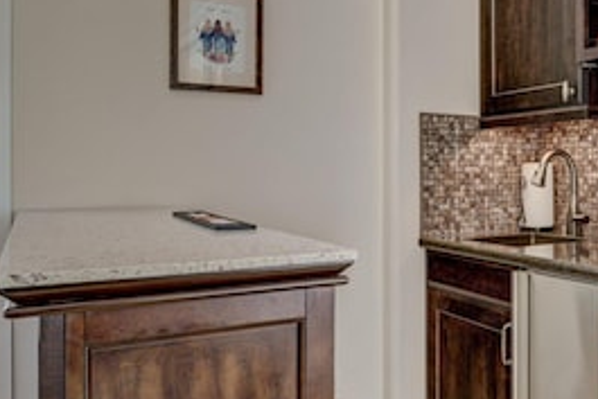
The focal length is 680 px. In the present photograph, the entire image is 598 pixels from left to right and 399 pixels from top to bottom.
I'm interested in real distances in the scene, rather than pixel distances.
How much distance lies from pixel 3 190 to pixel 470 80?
1.78 metres

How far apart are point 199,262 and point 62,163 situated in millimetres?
1419

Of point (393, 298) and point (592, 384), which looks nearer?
point (592, 384)

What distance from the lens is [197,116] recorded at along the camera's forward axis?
2583 mm

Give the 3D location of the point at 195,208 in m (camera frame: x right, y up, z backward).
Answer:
(-0.35, -0.03, -2.59)

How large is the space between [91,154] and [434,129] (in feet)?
4.23

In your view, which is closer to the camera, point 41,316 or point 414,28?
point 41,316

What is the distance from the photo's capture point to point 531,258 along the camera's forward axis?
209cm

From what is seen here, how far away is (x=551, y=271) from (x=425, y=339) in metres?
0.92

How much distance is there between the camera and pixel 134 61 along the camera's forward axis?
250cm

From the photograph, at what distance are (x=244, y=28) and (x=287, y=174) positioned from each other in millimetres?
575

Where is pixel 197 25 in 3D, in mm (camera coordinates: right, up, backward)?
(-344, 630, -2558)

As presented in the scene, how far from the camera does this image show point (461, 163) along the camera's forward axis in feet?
9.35

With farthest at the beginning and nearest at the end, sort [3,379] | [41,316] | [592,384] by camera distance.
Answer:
[3,379] > [592,384] > [41,316]

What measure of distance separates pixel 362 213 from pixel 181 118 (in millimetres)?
799

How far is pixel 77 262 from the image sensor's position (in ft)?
3.74

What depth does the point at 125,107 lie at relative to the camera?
249cm

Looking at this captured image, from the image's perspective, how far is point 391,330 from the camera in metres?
2.81

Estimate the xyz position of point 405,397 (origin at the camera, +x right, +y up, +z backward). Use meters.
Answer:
(0.45, -0.82, -2.79)

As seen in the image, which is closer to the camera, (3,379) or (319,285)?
(319,285)

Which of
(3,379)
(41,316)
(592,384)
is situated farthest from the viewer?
(3,379)

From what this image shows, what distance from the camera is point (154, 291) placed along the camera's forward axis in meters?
1.17

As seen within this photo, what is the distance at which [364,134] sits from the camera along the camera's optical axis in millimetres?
2813
